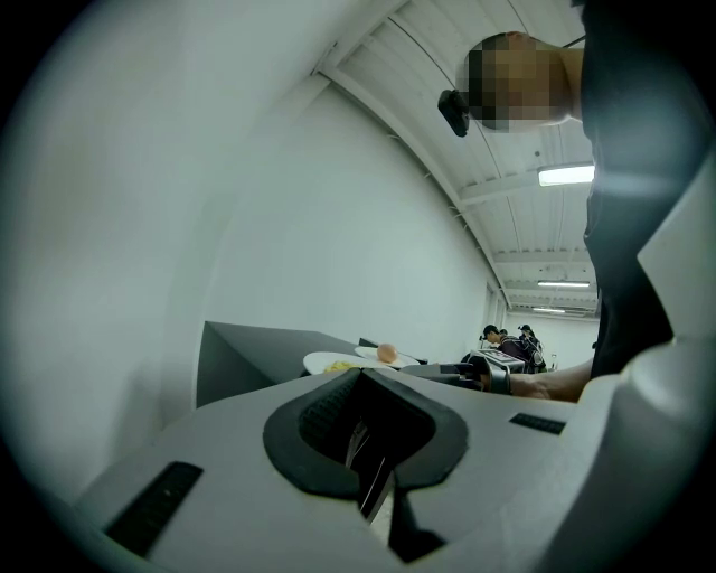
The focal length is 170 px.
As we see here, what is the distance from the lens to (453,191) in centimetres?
157.5

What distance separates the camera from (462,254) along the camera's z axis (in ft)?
6.713

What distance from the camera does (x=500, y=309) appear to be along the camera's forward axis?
400.4 centimetres

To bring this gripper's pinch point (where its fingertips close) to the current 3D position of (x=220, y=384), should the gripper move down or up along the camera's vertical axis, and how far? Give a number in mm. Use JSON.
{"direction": "down", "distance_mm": 110}

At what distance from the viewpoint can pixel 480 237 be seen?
7.047 ft

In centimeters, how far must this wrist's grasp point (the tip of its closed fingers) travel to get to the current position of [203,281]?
76.1

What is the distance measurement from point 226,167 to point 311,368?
88.8 cm

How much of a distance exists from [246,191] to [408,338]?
147.8 centimetres

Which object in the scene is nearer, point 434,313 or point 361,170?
point 361,170

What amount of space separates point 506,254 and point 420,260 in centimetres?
246.0

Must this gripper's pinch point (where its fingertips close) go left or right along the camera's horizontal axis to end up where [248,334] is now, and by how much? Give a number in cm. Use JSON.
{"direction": "left", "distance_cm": 23.6}

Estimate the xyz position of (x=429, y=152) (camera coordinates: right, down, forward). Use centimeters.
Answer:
(71.9, -135.8, 138.7)

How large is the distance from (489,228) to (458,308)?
54.52 inches

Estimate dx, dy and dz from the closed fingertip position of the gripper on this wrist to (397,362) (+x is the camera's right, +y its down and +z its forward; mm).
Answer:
(80, 117, 243)

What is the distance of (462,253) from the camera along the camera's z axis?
2045 millimetres

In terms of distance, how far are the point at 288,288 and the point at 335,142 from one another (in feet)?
3.149

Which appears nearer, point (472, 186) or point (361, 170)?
point (361, 170)

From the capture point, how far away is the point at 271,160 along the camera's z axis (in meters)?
0.675

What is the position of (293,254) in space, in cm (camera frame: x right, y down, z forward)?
(-31.5, -15.2, 78.5)

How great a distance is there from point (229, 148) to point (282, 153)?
0.266 metres

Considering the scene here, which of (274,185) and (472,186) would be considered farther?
(472,186)

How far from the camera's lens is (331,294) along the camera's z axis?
92.1 cm

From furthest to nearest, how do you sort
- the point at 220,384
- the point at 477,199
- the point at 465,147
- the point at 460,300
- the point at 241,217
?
the point at 460,300, the point at 477,199, the point at 465,147, the point at 241,217, the point at 220,384

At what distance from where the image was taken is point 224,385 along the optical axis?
205 mm

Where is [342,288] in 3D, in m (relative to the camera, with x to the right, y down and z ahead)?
(-0.089, 0.014, 0.964)

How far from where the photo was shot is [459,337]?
2.105 m

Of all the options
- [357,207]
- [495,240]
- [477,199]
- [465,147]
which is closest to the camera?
[357,207]
